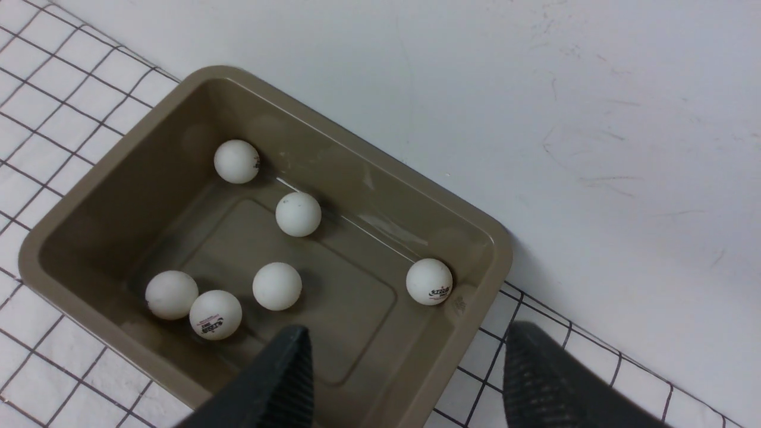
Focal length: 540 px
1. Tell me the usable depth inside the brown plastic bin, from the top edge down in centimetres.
9.1 cm
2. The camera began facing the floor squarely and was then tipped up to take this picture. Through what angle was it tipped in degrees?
26°
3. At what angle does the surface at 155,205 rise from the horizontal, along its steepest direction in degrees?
80°
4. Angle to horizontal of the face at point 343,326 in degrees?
1°
